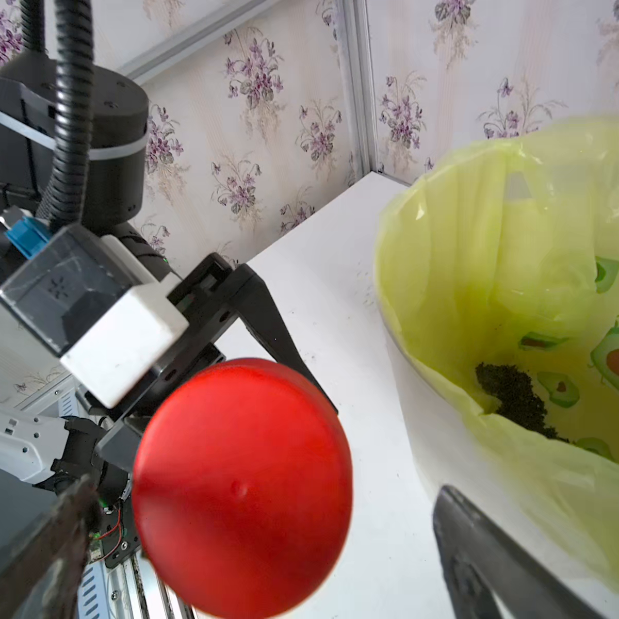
In the wrist camera view, aligning the jaws with the red lid seen at (243, 460) takes a move of 0.5 cm to the left and 1.0 cm up.
The along-axis distance from the fingertips to the red lid seen at (243, 460) works out to 0.5 cm.
